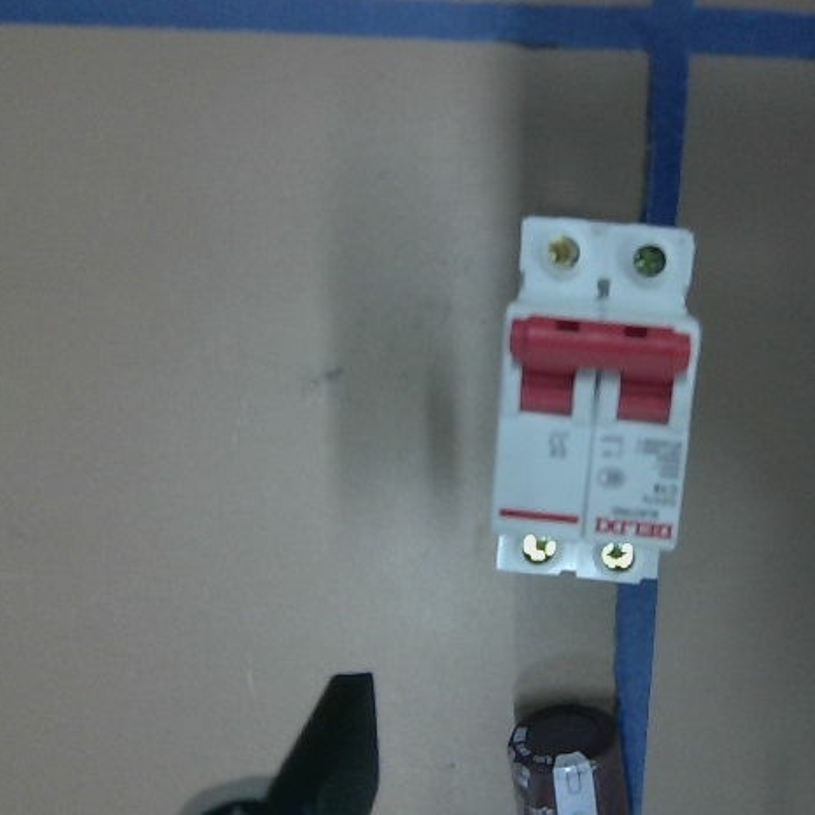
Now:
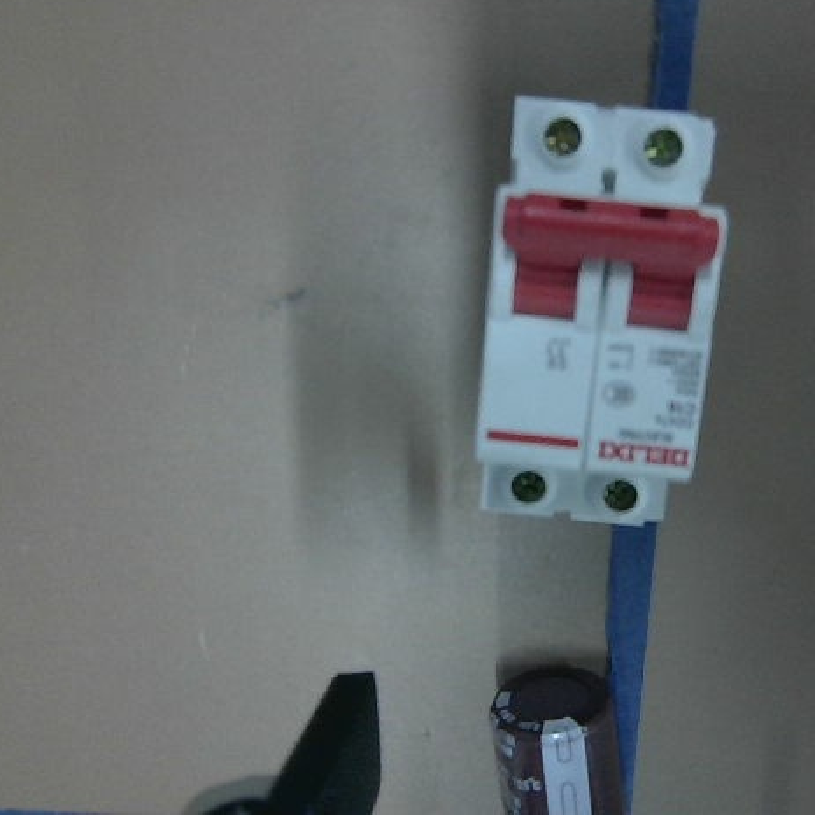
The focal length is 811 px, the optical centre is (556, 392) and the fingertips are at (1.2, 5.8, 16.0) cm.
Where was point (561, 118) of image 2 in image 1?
[561, 237]
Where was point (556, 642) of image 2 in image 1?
[568, 681]
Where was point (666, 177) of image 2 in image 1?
[653, 285]
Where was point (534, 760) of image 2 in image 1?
[547, 791]
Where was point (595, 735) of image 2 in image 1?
[602, 768]
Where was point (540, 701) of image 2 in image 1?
[553, 737]
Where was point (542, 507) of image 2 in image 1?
[550, 568]
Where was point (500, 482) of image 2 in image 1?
[512, 549]
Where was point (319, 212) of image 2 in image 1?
[354, 302]
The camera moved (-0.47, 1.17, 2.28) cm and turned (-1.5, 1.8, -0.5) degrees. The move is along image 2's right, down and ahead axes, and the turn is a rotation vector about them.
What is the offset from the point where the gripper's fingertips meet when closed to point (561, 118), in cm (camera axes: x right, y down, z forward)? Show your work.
In image 1: (561, 237)
Lens distortion: small
Without the rotation = (561, 237) rotated by (1.5, -1.8, 0.5) degrees = (537, 215)
Shift in y = 215 - 118 = 97 px
Pixels from centre = 215 - 392 = -177 px
Depth = (focal length * move down - pixels from centre * move ahead) / shift = (811 * 1.17 - (-177) * 2.28) / 97 = (948.87 - (-403.56)) / 97 = 1352.43 / 97 = 13.9 cm
Right of the camera = (x - centre x) * depth / focal length = (561 - 556) * 13.9 / 811 = 0.1 cm
Down from the camera = (y - centre y) * depth / focal length = (118 - 392) * 13.9 / 811 = -4.7 cm
From the fingertips = (right, down, depth) - fingertips = (0.1, -4.7, 13.9) - (1.2, 5.8, 16.0) = (-1.1, -10.5, -2.1) cm
Between the fingers? no
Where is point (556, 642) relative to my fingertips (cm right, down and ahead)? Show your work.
In image 1: (568, 681)
Lens distortion: small
Without the rotation = (568, 681) rotated by (1.5, -1.8, 0.5) degrees = (540, 657)
Shift in x = 540 - 556 = -16 px
Pixels from centre = 540 - 556 = -16 px
Depth = (focal length * move right - pixels from centre * move ahead) / shift = (811 * (-0.47) - (-16) * 2.28) / (-16) = (-381.17 - (-36.48)) / (-16) = -344.69 / (-16) = 21.5 cm
Right of the camera = (x - centre x) * depth / focal length = (556 - 556) * 21.5 / 811 = 0.0 cm
Down from the camera = (y - centre y) * depth / focal length = (642 - 392) * 21.5 / 811 = 6.6 cm
From the fingertips = (right, down, depth) - fingertips = (0.0, 6.6, 21.5) - (1.2, 5.8, 16.0) = (-1.2, 0.8, 5.5) cm
Between the fingers? no
